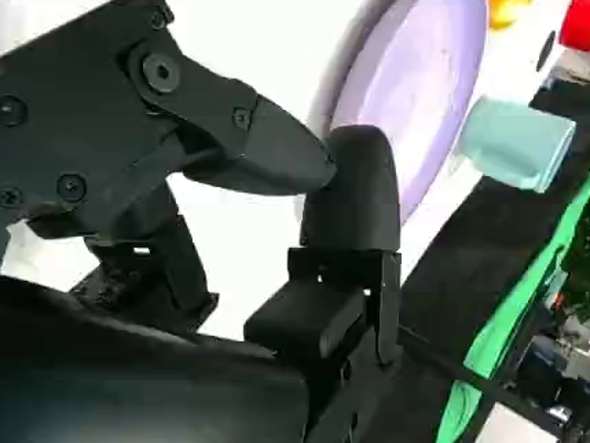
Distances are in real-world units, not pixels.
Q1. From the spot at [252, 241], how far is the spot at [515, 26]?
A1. My estimate is 409 mm.

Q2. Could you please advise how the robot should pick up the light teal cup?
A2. Grip it gently around its sides and keep it upright while lifting it.

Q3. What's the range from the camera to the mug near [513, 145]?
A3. Roughly 522 mm.

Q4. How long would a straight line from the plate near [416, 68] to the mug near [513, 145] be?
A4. It comes to 195 mm.

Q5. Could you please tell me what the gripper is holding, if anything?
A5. It doesn't appear to be holding anything.

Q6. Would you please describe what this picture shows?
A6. A black robotic gripper reaches over a white surface with a purple oval plate and a light teal cup, with a green strip and a cluttered area off to the side.

